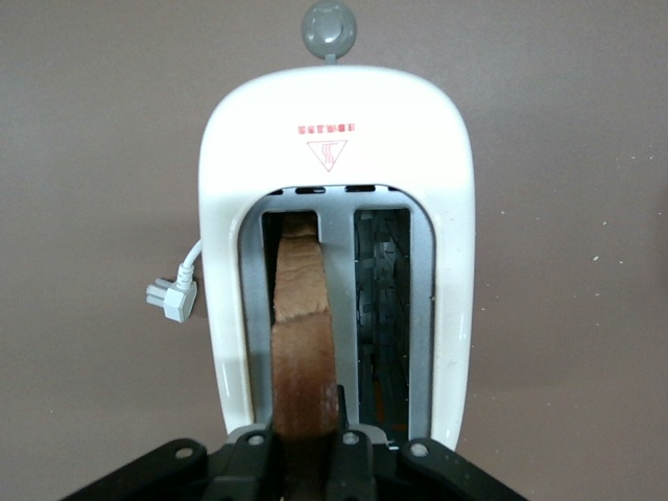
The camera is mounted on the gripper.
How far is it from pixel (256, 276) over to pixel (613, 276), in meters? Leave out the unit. 0.318
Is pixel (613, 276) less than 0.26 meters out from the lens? No.
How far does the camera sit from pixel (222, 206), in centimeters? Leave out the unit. 17.6
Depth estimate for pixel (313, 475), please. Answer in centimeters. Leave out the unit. 11.8
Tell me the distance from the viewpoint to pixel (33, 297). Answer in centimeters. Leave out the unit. 36.3
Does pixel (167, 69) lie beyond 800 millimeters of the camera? No.
